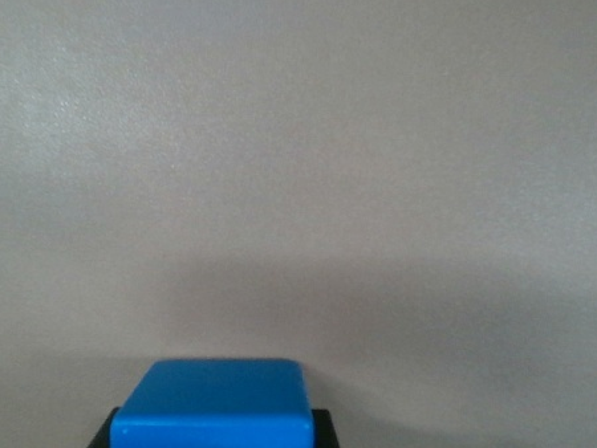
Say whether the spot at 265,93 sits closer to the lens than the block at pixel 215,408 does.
no
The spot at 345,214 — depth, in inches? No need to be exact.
7 in
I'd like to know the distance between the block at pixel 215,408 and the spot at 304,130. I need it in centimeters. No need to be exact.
9 cm
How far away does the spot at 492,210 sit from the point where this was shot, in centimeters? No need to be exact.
17 cm
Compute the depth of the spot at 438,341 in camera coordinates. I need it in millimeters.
171 mm
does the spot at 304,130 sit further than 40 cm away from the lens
no
